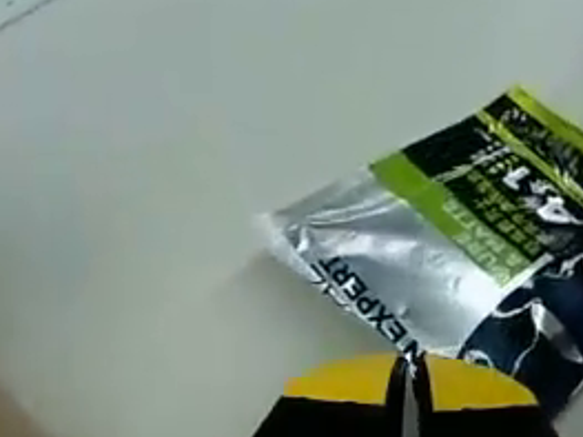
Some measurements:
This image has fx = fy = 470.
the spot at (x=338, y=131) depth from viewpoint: 21 centimetres
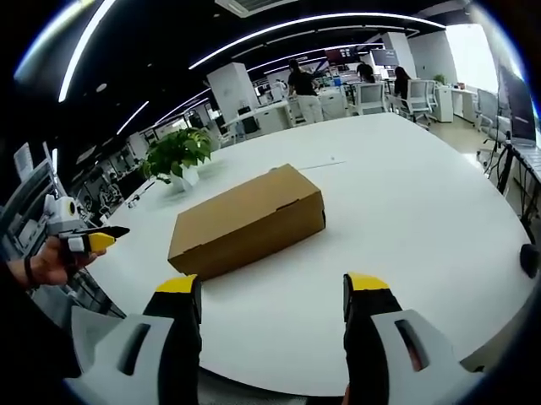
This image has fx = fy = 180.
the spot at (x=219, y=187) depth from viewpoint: 68 centimetres
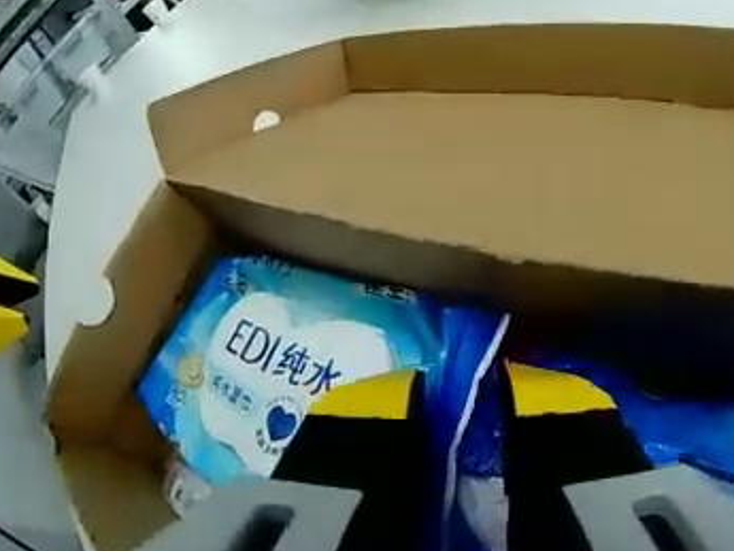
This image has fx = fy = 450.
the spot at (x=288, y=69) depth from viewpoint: 25 centimetres
